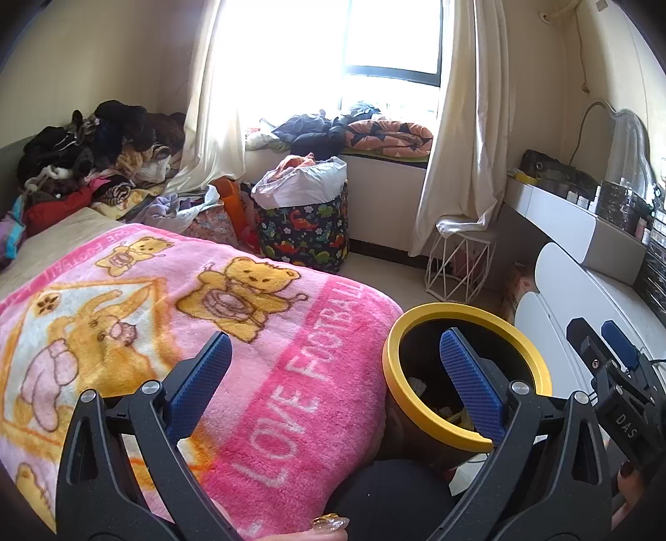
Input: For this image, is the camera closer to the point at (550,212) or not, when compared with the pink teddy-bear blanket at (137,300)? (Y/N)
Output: N
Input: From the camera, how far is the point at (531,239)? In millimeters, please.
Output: 1198 mm
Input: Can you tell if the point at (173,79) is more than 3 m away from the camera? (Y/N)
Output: N
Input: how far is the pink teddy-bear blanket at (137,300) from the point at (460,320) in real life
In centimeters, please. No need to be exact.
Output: 59 cm
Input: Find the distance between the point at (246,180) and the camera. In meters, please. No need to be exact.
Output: 1.76 m
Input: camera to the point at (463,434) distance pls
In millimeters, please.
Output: 192 mm
